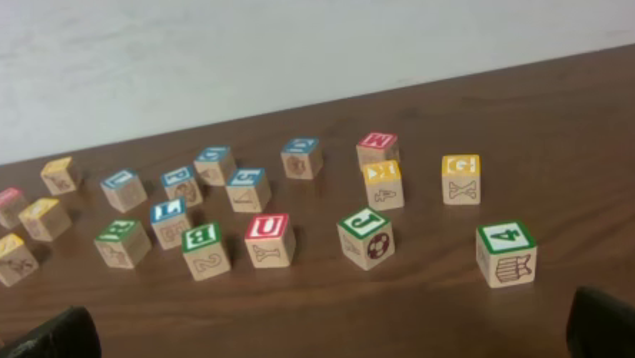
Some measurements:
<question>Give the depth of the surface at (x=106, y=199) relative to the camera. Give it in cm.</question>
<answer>Approx. 51.1 centimeters.</answer>
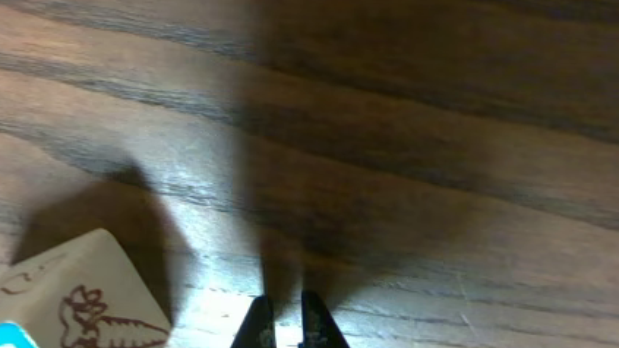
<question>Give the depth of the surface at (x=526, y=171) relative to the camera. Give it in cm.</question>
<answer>Approx. 8.6 centimeters.</answer>
